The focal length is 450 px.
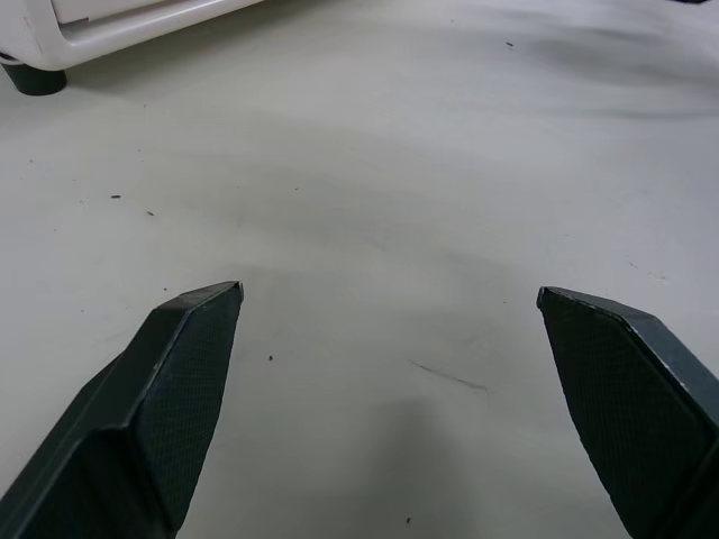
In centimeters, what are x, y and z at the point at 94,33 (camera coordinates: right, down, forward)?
(-11.9, -10.8, 19.7)

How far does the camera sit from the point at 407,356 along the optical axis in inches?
5.60

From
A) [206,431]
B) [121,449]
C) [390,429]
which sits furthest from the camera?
[390,429]

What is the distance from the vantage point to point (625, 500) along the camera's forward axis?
71 mm

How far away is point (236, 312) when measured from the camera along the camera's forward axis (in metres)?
0.099

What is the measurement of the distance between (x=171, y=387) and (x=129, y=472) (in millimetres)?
12

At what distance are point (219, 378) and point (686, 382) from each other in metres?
0.077

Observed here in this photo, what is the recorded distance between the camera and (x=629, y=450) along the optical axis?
0.070 meters

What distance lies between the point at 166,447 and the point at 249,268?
0.101 meters

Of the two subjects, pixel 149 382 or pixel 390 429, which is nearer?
pixel 149 382

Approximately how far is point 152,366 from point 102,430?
0.011 m

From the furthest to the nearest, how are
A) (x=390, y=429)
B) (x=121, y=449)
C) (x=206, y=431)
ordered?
1. (x=390, y=429)
2. (x=206, y=431)
3. (x=121, y=449)

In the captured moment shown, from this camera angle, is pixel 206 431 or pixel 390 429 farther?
pixel 390 429

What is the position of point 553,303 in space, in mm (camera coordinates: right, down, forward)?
(43, 7, 97)

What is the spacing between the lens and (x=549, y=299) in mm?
98

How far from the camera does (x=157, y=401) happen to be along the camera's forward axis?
0.062 meters

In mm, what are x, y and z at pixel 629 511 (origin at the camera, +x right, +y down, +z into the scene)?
(43, 38, 70)

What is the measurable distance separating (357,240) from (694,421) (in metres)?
0.131

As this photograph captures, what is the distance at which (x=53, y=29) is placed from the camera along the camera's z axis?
17.9 centimetres

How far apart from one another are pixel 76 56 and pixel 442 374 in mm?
203

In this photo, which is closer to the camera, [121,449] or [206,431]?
[121,449]

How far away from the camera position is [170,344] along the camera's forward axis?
0.219 feet

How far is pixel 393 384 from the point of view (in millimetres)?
135
